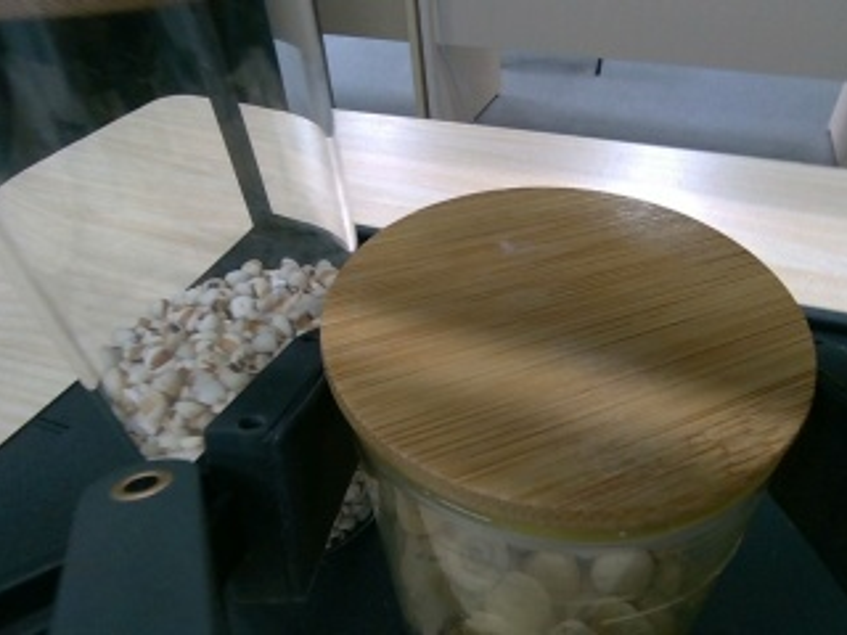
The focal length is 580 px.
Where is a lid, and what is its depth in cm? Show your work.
Location: (565, 358)
Opposite edges: (327, 346), (810, 378)
Span in the image = √((810 - 327)² + (378 - 346)²) = 484 px
True span ≈ 6.5 cm
Distance from the camera = focal length · true span / span in the image = 580 · 6.5 / 484 = 7.8 cm
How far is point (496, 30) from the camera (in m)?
1.67
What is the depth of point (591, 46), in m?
1.63
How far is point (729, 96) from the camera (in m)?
2.25
